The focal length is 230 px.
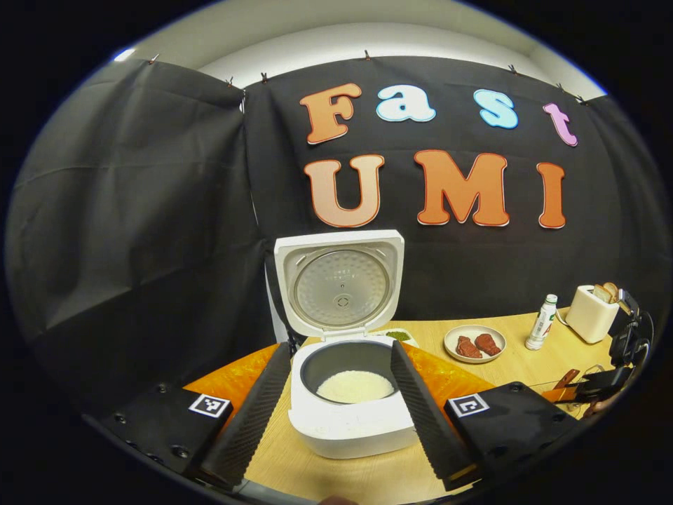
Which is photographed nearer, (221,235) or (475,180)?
(475,180)

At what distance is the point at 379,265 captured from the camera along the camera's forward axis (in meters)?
0.416

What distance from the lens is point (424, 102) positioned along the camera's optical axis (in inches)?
25.54

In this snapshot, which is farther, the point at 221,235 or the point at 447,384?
the point at 221,235

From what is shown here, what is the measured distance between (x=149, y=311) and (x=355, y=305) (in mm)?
593

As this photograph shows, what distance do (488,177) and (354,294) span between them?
2.214ft

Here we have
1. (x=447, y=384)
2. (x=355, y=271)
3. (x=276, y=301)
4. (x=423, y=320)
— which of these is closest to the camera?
(x=447, y=384)

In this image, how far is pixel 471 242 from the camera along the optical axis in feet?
2.331

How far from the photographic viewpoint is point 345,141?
31.68 inches

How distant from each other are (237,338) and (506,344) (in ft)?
3.286

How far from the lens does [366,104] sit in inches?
29.04

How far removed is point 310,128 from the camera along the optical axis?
2.768ft

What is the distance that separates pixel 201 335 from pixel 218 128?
986 millimetres

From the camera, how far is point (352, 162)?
2.661 ft

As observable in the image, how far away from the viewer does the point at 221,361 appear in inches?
28.26

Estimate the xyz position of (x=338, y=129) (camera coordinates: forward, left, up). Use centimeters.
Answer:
(80.3, -1.0, 57.9)

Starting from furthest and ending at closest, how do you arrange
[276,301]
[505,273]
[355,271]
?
[276,301], [505,273], [355,271]

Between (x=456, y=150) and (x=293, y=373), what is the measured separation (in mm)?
903

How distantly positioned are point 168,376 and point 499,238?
4.195 ft

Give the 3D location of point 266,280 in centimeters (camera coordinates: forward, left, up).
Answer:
(108.6, 35.6, -15.8)

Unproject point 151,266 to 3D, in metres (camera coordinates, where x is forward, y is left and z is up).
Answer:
(0.493, 0.541, -0.043)

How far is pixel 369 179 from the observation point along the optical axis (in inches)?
31.66

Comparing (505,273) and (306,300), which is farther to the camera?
(505,273)
